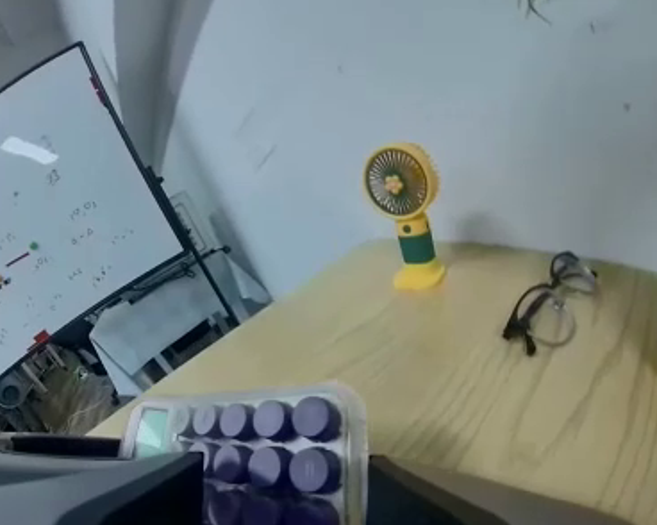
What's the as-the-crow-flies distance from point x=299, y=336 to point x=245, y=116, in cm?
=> Around 54.7 centimeters.
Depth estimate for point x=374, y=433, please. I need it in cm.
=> 15.2 centimeters.
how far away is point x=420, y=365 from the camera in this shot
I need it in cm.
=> It's about 19.3 centimeters away.
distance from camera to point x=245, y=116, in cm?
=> Close to 59.2 centimeters.
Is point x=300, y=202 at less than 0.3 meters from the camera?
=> No.
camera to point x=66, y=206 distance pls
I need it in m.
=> I'd say 0.629 meters.
